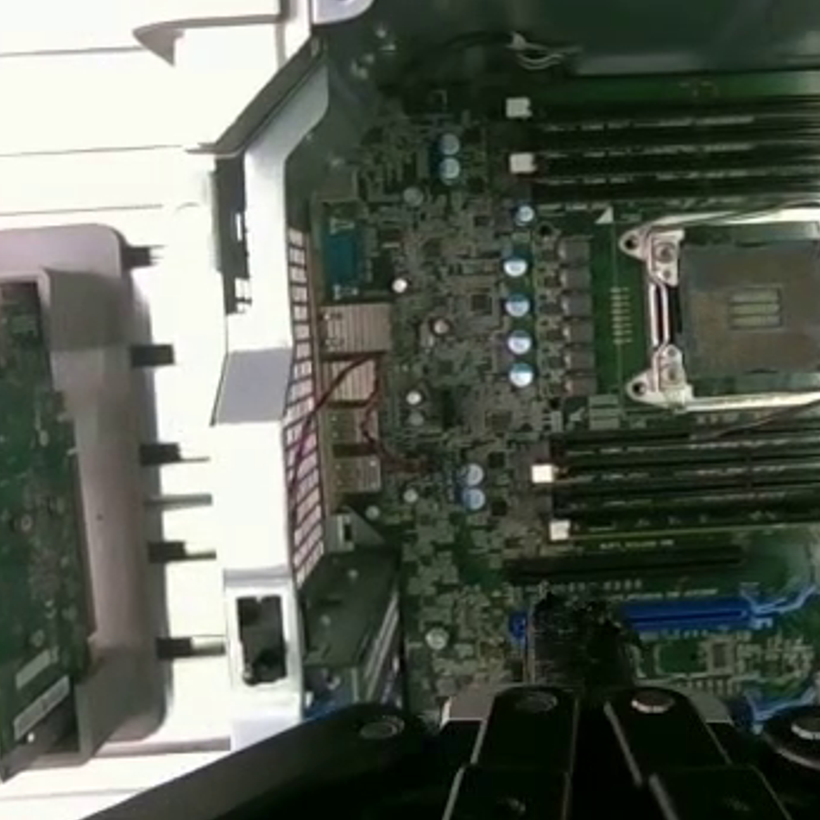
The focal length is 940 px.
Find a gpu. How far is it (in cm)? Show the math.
Position in the image: (15, 526)
Edge pixels: (13, 281), (21, 764)
Size in the image = √((21 − 13)² + (764 − 281)²) = 483 px
Physical size ≈ 16.4 cm
Depth = focal length × physical size ÷ size in the image = 940 × 16.4 ÷ 483 = 31.9 cm
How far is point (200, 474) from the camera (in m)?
0.377
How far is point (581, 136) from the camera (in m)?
0.353
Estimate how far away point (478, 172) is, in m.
0.356
